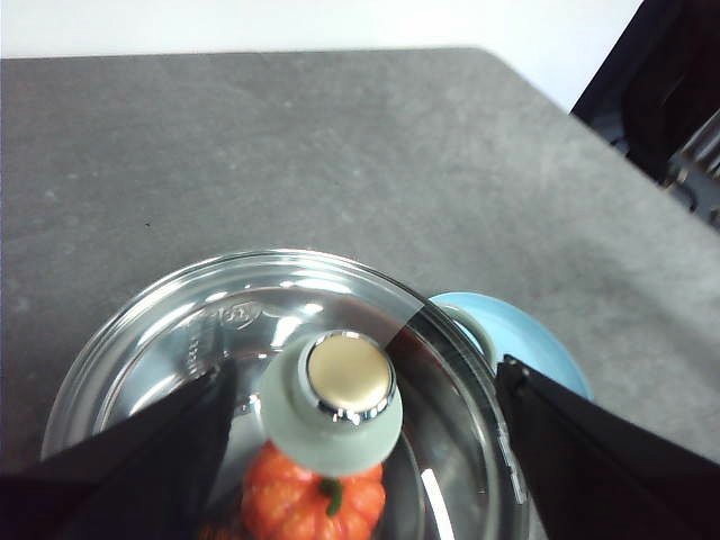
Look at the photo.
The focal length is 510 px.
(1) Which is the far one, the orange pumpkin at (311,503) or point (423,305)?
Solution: point (423,305)
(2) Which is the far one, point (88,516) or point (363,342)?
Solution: point (363,342)
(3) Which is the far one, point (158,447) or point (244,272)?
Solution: point (244,272)
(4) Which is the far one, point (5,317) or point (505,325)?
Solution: point (505,325)
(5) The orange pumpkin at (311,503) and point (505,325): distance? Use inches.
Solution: 13.3 inches
